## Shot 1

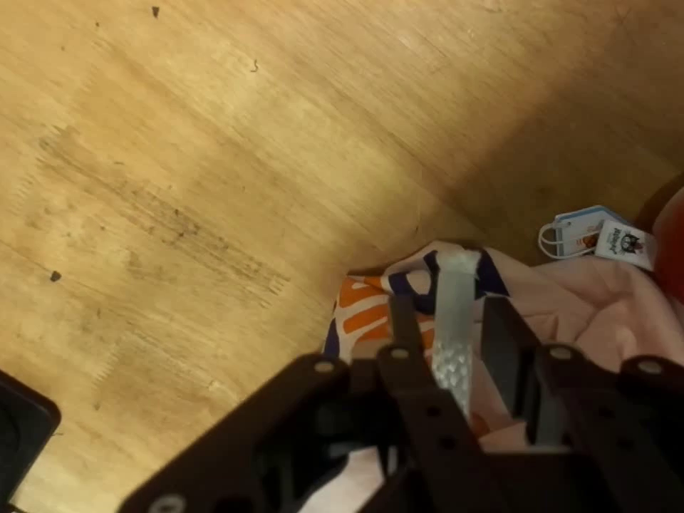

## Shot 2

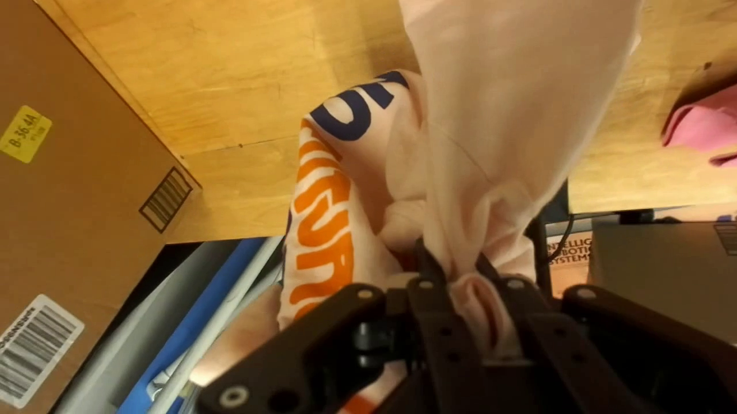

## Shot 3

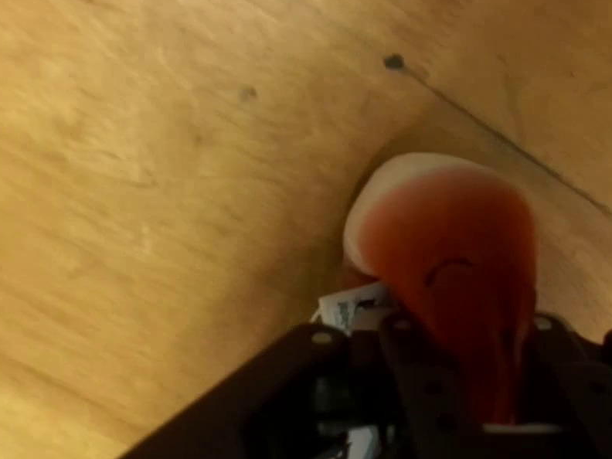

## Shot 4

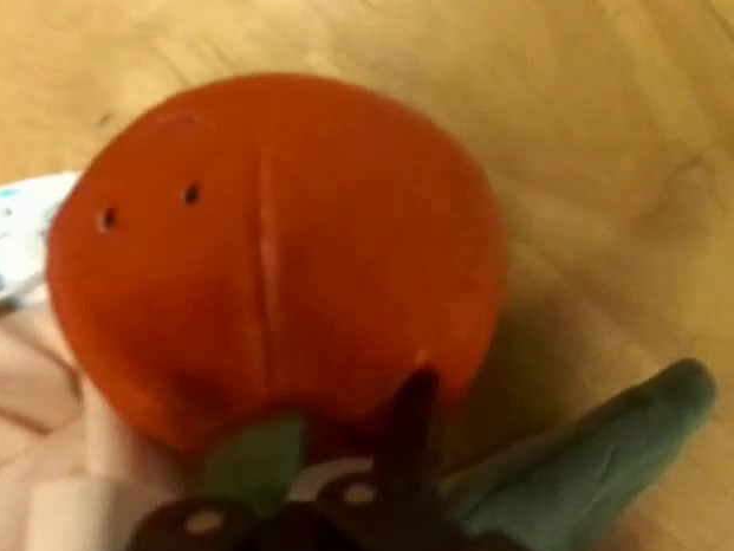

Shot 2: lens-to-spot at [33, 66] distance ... 384 millimeters
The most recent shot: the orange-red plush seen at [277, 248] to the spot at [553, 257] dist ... 90 millimeters
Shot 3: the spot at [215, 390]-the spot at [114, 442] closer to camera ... the spot at [215, 390]
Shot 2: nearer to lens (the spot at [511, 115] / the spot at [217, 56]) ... the spot at [511, 115]
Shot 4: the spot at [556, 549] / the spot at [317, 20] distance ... 128 millimeters
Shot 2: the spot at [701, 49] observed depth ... 311 millimeters
